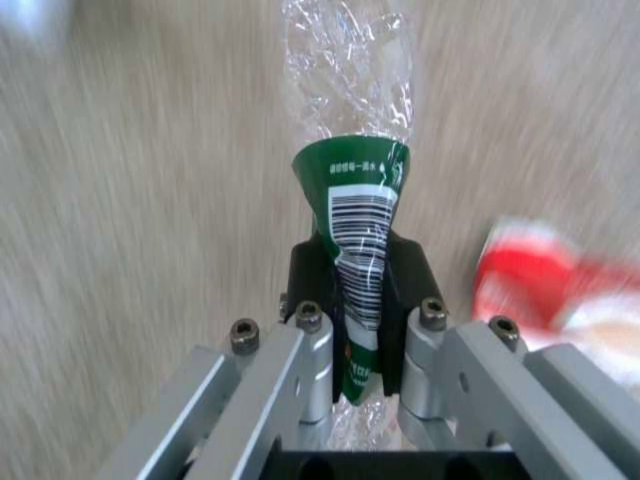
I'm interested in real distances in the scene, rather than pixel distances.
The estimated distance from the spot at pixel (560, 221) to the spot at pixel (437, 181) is 0.131 meters.
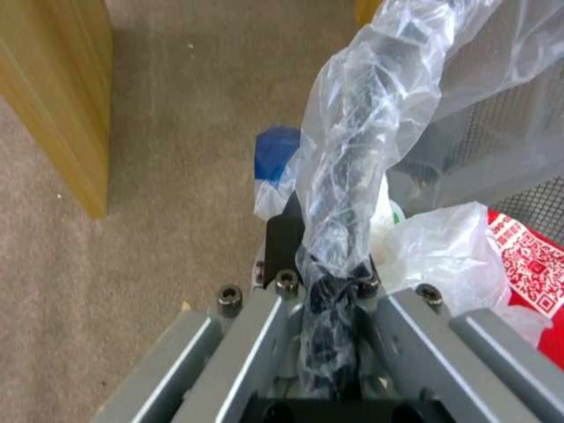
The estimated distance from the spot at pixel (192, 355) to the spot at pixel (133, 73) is 0.725 meters.
